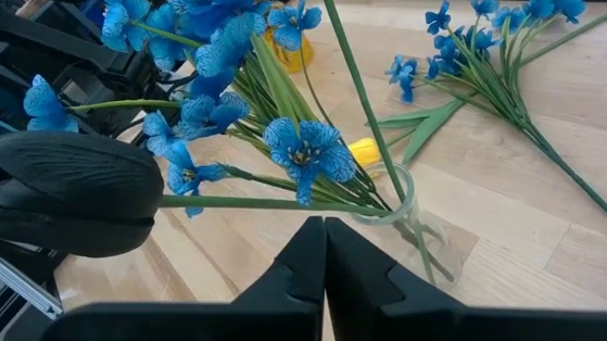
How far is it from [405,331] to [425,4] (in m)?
0.575

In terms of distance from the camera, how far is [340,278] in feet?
0.265

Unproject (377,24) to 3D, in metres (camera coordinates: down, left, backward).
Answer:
(-0.232, -0.117, -0.559)

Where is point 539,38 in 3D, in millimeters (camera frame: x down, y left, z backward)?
(-149, -266, -401)

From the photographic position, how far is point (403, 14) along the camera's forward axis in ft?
1.775

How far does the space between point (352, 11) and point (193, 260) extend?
0.485 meters

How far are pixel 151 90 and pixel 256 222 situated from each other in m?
0.348

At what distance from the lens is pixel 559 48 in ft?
1.261

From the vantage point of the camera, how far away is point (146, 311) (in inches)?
1.34

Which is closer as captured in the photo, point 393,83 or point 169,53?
point 169,53

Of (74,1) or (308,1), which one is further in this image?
(308,1)

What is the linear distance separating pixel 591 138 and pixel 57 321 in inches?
15.99

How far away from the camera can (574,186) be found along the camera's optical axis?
30.7cm

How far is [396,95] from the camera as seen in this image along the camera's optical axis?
1.509ft

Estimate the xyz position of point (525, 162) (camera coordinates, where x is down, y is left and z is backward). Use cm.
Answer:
(-0.8, -21.0, -33.8)

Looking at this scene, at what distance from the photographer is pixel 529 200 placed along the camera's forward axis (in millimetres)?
319

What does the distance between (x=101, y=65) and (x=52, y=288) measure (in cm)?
40.1

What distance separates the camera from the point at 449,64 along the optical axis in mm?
407

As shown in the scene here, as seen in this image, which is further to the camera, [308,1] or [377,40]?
[308,1]

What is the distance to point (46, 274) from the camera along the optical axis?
2.030ft

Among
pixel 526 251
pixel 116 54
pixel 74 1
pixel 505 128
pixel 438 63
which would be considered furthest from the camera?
pixel 116 54

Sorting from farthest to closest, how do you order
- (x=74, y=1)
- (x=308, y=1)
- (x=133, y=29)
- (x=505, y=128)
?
(x=308, y=1) → (x=74, y=1) → (x=505, y=128) → (x=133, y=29)
